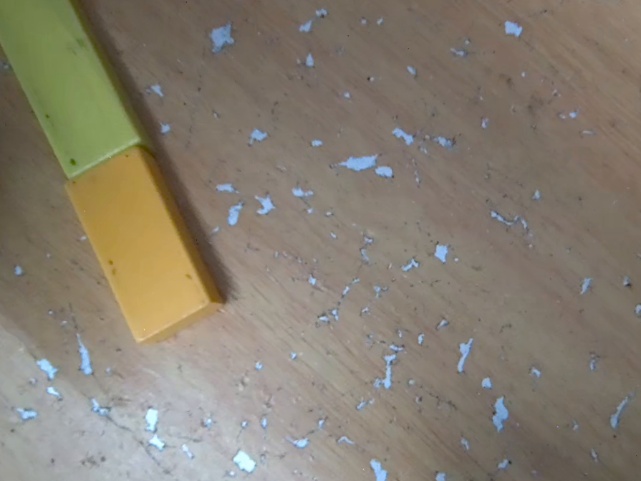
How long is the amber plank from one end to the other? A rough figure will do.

approximately 6 cm

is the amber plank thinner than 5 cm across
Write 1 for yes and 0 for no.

1

